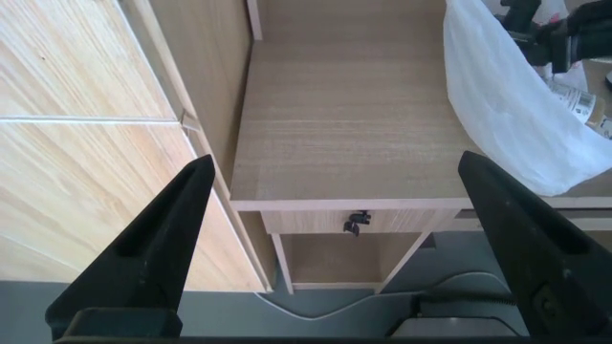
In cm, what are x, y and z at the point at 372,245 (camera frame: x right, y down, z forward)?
(20.7, 20.0, 96.1)

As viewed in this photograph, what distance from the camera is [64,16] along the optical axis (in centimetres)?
22.8

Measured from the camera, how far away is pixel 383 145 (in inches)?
17.39

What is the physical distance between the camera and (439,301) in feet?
3.326

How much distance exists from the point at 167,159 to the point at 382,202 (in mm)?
267

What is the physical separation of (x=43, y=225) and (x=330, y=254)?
685mm

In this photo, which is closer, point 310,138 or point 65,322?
point 65,322

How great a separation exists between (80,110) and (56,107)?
0.023 meters

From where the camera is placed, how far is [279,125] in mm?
461

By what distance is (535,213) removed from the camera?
9.1cm

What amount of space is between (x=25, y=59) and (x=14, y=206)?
1.211 feet

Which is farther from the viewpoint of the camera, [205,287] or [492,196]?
[205,287]

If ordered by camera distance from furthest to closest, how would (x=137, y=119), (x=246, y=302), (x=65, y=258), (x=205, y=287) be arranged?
(x=246, y=302)
(x=205, y=287)
(x=65, y=258)
(x=137, y=119)

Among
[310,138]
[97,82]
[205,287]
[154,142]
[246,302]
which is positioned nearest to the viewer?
[97,82]

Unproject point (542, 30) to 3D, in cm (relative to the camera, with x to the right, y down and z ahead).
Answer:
(31.8, -19.9, 41.7)

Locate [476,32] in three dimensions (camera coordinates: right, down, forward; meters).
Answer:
(0.213, -0.180, 0.385)

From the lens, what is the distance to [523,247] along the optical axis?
89 mm

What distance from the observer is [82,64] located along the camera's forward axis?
0.863 feet

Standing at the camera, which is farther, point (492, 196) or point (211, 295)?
point (211, 295)

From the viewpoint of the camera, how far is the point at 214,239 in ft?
1.928

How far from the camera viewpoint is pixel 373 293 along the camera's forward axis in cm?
102.6

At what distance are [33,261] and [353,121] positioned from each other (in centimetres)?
89.1

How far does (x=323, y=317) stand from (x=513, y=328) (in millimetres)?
591
